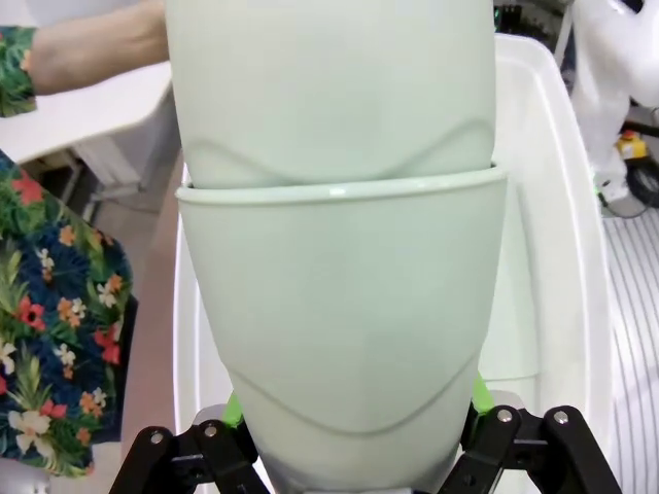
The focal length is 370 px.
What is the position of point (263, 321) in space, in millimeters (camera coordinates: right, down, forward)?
(-13, 13, 68)

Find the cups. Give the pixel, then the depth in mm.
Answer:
(340,310), 64 mm

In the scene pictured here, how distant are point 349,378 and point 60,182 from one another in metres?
2.740

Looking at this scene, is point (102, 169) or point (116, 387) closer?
point (116, 387)

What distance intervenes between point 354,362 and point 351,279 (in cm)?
1.8

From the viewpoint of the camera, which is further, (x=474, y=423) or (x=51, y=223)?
(x=51, y=223)

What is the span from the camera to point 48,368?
369mm

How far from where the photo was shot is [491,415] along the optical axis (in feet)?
0.302

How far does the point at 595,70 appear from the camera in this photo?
0.441 metres

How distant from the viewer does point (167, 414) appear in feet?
1.377

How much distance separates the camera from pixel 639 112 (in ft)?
1.655

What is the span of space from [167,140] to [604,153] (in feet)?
7.415

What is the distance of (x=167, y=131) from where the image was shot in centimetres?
214.5

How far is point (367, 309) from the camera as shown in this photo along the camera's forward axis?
64mm

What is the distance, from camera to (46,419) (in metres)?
0.353

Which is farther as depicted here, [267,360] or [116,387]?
[116,387]

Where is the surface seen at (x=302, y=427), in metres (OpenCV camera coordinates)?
(-0.007, 0.040, 0.079)

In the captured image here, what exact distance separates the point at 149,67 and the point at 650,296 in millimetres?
1362
